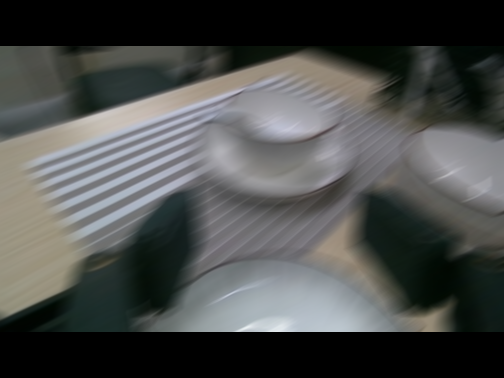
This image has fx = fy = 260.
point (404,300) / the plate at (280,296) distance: 12.8cm
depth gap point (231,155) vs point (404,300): 25.4cm
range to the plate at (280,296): 19.0cm
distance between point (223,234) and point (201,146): 11.1cm
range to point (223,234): 24.7cm
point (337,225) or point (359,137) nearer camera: point (337,225)
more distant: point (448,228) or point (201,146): point (201,146)
